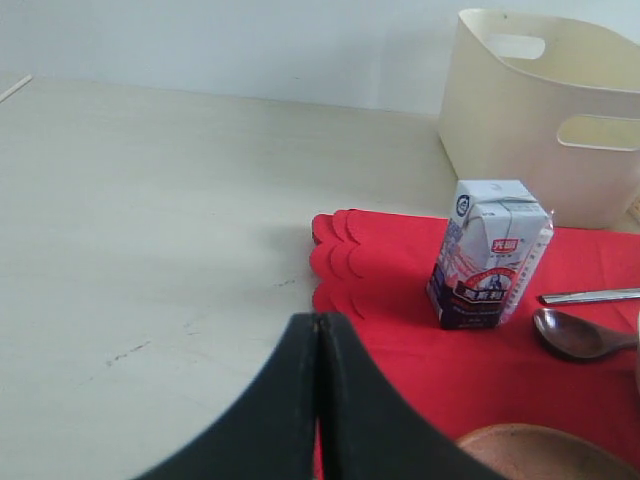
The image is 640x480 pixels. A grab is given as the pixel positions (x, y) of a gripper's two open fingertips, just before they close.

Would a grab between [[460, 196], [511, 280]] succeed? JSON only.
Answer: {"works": true}

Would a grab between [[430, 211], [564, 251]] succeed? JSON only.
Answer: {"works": true}

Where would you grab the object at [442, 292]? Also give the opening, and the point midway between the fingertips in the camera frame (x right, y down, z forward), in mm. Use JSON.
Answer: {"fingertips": [[431, 209], [563, 256]], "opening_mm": 85, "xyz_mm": [115, 9, 324]}

